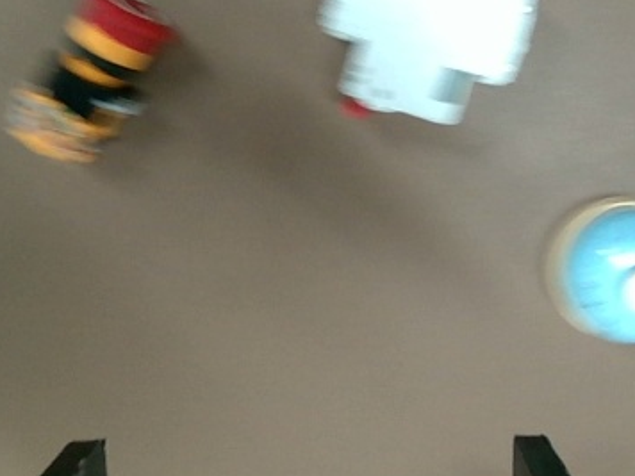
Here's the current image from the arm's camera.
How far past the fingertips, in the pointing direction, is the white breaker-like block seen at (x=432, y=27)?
12.4 cm

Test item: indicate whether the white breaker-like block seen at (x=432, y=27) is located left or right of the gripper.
right

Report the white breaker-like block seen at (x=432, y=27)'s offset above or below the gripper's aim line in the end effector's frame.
up by 11.4 cm

